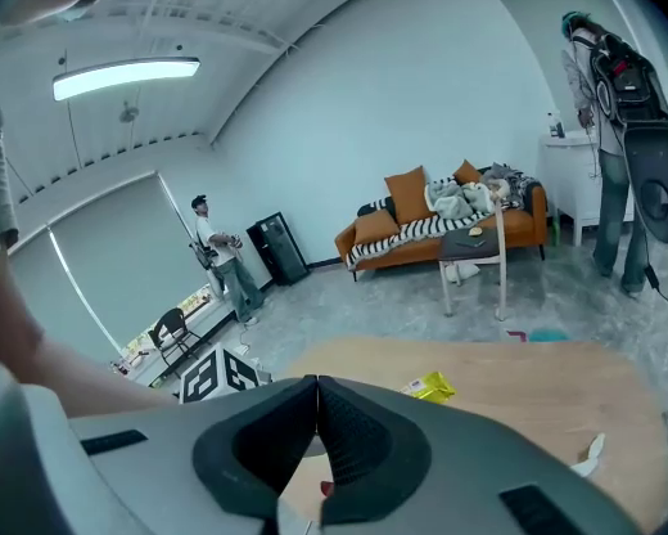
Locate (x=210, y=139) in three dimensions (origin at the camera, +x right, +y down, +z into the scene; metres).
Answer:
(-2.010, -2.185, 2.561)

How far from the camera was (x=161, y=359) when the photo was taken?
175.4 cm

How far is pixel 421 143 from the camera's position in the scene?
5.281ft

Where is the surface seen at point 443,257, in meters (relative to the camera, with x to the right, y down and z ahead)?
(0.573, -0.056, 0.949)

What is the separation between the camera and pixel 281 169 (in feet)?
7.88

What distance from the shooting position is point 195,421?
0.05 metres

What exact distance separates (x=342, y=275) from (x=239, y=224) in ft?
6.38

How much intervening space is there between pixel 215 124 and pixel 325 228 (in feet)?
8.06

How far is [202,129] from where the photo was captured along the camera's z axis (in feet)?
7.87

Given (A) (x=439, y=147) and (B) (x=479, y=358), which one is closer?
(B) (x=479, y=358)

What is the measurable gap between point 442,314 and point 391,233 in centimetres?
80.2

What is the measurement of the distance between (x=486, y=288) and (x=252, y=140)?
315.6 centimetres

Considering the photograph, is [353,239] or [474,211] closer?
[474,211]

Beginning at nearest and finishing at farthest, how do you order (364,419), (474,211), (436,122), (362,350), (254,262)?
(364,419) → (362,350) → (474,211) → (436,122) → (254,262)

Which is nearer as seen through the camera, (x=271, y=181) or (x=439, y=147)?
(x=439, y=147)

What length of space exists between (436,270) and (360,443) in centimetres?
178.3

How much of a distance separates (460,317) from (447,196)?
3.159 ft

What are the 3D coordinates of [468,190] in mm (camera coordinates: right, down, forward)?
(1102, -636, 1389)

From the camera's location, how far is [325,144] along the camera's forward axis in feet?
6.62

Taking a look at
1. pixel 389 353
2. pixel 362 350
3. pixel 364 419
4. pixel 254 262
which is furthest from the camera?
pixel 254 262

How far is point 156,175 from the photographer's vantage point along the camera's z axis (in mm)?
2081

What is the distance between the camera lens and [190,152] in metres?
2.38

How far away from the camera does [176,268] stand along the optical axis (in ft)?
7.48
